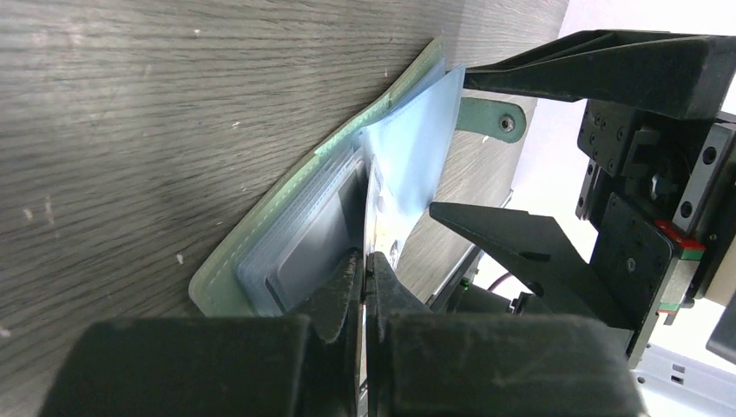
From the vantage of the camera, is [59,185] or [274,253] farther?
[274,253]

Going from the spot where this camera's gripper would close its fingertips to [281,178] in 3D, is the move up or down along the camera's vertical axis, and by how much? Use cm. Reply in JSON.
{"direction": "up", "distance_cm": 2.8}

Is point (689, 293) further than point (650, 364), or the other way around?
point (650, 364)

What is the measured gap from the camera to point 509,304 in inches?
16.42

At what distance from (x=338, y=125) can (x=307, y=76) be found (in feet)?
0.086

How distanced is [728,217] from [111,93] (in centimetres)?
17.9

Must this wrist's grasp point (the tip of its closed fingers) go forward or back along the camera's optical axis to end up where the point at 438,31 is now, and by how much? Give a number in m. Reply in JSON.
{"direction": "forward", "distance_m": 0.032}

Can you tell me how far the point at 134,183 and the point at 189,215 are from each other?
0.056ft

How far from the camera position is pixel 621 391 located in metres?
0.030

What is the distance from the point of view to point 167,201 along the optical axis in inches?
3.40

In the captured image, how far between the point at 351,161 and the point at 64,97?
9.0 cm

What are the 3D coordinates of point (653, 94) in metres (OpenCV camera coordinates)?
(0.093, -0.038, 0.121)

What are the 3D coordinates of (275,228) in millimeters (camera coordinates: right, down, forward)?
(-29, 6, 118)

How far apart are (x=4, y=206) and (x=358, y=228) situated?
0.358ft

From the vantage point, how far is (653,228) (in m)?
0.141

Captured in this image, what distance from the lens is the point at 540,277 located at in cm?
18.3

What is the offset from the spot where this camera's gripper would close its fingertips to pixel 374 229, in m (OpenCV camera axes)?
(0.005, -0.010, 0.015)

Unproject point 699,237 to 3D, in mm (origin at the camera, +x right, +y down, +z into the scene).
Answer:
(118, 9, 132)

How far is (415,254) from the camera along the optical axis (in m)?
0.276

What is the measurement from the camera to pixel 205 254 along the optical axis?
4.01 inches

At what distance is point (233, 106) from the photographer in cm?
9.3

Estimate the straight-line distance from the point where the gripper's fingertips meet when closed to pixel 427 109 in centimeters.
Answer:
7.3

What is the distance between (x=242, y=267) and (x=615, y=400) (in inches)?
3.89

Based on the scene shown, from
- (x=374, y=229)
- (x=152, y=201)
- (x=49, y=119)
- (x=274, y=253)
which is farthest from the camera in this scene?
(x=374, y=229)

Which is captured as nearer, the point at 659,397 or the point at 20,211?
the point at 20,211

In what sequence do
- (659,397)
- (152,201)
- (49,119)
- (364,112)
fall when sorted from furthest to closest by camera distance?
(659,397)
(364,112)
(152,201)
(49,119)

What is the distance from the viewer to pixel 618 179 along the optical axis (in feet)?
0.579
